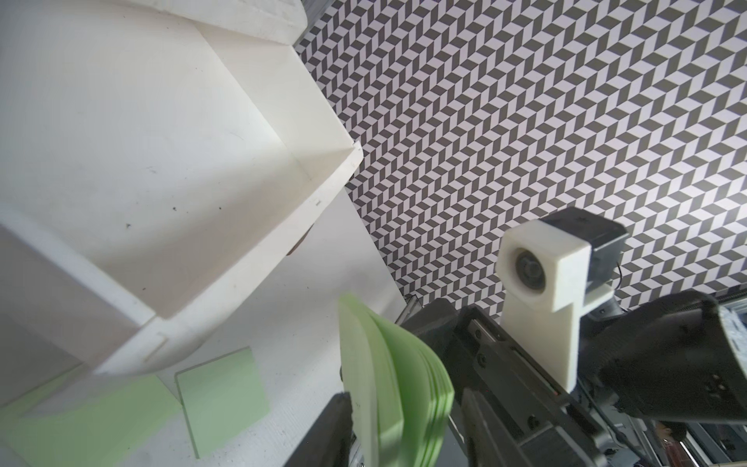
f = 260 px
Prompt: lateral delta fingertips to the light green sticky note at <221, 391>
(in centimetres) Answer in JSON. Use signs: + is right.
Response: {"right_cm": -19.3}

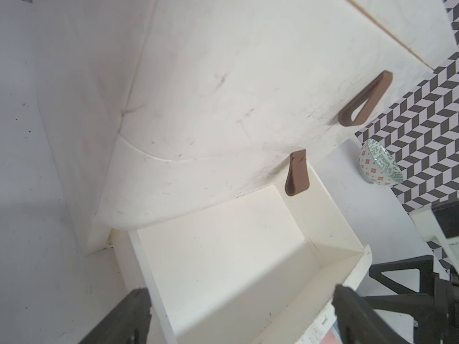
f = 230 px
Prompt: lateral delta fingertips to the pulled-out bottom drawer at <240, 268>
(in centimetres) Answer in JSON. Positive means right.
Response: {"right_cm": 1.0}

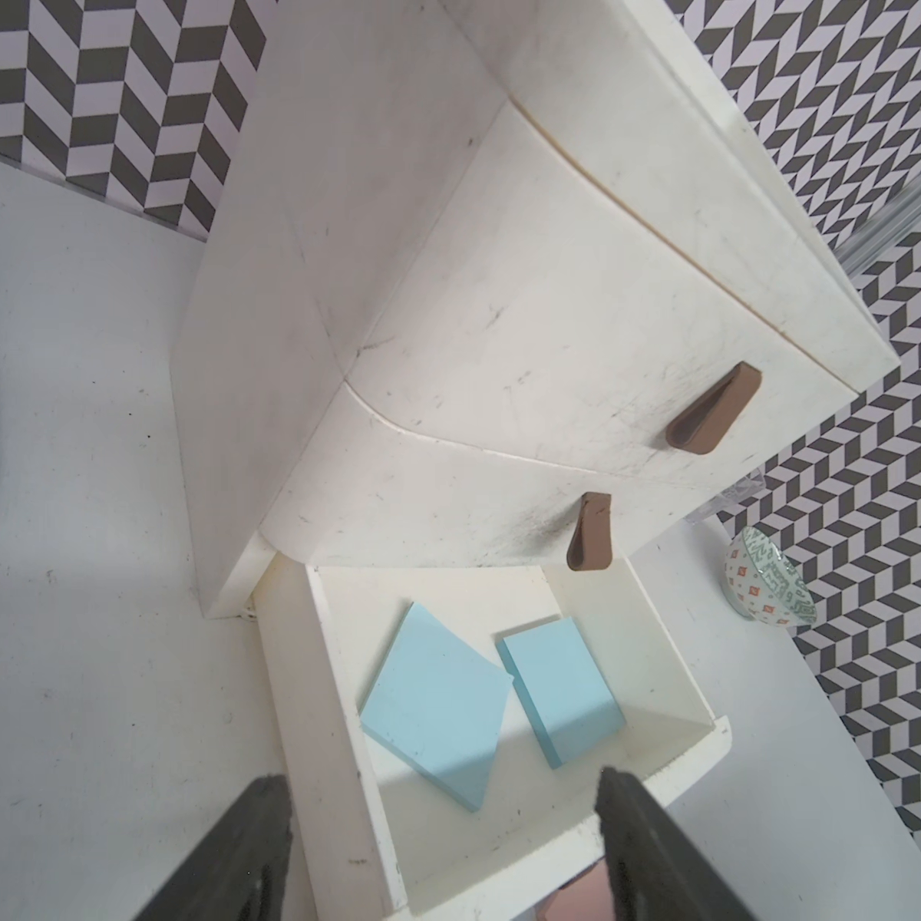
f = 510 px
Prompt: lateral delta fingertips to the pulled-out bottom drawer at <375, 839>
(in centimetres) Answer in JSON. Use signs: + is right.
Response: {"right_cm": -1.7}

